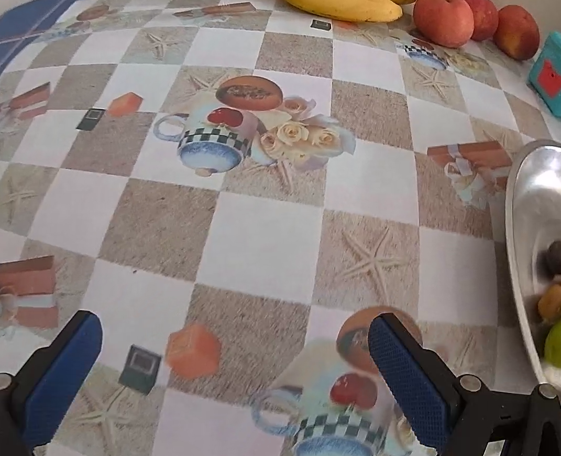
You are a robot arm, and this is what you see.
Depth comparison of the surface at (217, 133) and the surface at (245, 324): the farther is the surface at (217, 133).
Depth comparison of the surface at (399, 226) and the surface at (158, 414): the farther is the surface at (399, 226).
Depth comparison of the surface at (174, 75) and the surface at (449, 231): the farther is the surface at (174, 75).
